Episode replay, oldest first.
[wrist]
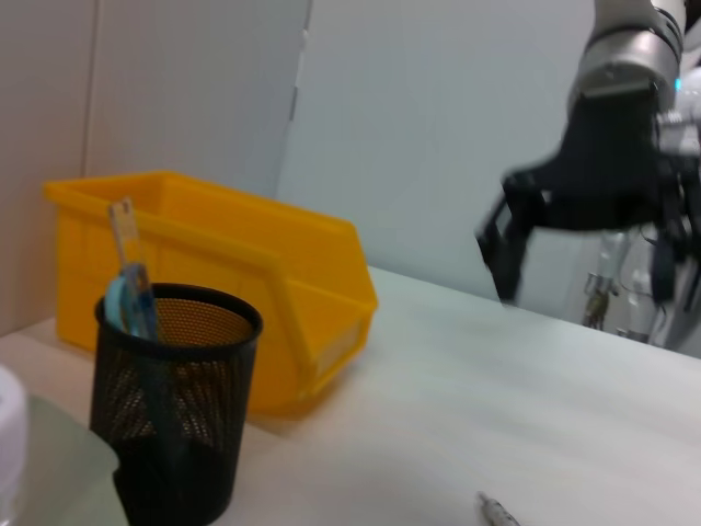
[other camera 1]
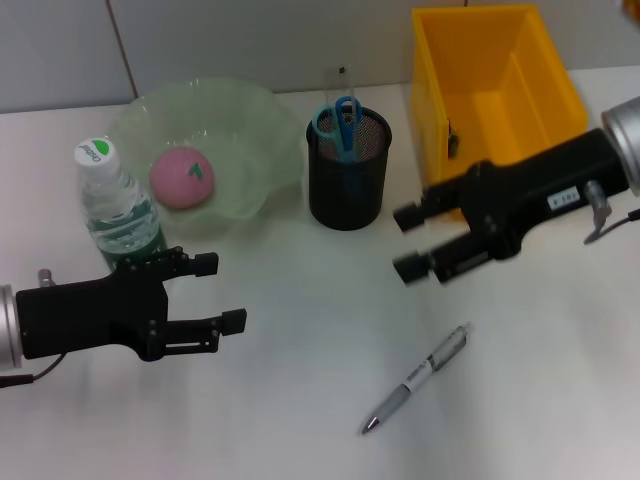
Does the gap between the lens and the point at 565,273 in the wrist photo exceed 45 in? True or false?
false
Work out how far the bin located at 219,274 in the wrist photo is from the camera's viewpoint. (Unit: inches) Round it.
17 in
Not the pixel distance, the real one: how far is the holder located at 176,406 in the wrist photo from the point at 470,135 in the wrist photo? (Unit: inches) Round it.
23 in
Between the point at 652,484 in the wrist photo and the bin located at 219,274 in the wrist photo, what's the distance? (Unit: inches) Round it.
13 in
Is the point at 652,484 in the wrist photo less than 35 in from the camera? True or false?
true
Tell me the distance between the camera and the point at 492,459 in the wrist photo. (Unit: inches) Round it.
18 in
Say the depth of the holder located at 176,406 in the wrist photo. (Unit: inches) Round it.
12 in
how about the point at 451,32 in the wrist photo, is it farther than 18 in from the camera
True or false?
true
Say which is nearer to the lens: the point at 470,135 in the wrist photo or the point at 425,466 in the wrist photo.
the point at 425,466 in the wrist photo
